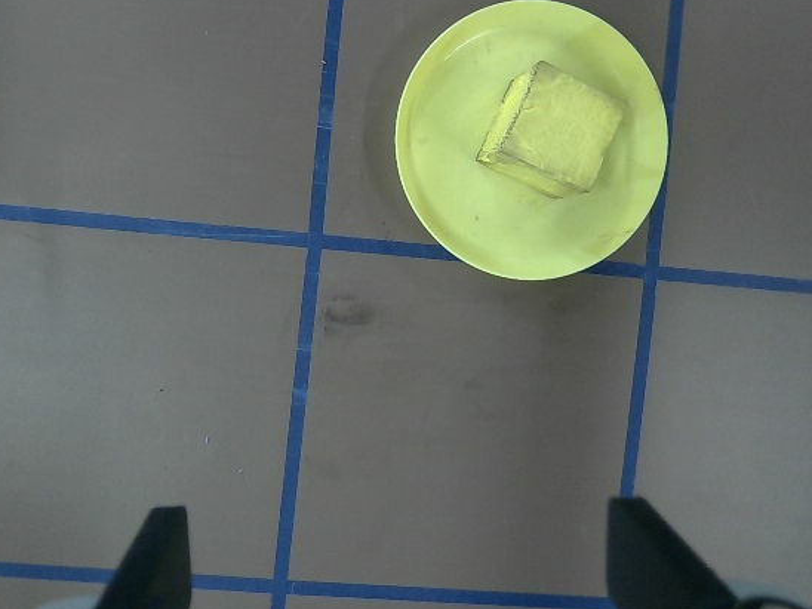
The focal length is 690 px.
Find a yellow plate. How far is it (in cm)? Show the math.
Pixel: (517, 233)
Edges: (531, 0), (531, 279)
Size in the image = 279 − 0 = 279 px
True size ≈ 18.4 cm
Depth = focal length × true size / size in the image = 690 × 18.4 / 279 = 45.5 cm
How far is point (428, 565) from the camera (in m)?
0.48
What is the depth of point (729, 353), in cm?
48.8
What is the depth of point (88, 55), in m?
0.45
